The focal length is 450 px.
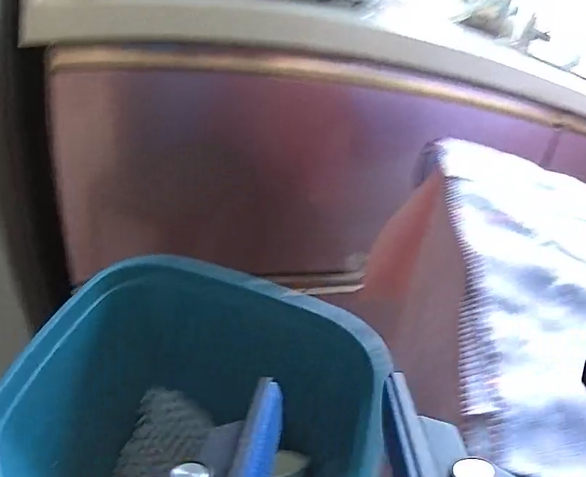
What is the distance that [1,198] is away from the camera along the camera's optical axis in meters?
0.41

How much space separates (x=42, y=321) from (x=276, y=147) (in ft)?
1.29

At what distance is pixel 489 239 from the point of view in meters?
0.25

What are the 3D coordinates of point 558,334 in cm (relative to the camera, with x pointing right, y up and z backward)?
(13.4, -4.7, -19.4)

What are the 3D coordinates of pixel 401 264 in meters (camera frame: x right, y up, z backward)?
(0.107, -0.025, -0.432)

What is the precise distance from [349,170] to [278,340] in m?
0.34

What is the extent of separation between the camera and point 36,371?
0.674 feet

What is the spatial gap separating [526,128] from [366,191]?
272 mm

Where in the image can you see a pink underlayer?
(396, 272)

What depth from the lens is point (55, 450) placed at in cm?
22.4

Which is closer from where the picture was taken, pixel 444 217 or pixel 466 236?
pixel 466 236

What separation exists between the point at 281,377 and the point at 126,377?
11.6 cm

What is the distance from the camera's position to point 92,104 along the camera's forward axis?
1.397 ft

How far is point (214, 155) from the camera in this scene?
0.50m

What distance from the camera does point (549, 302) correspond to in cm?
21.3

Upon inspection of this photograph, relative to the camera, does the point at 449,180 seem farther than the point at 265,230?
No

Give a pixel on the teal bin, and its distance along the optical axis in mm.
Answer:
(181, 387), 316 mm

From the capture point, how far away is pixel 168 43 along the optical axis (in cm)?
41.5

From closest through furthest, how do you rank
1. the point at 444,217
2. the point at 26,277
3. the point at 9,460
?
the point at 9,460 < the point at 444,217 < the point at 26,277
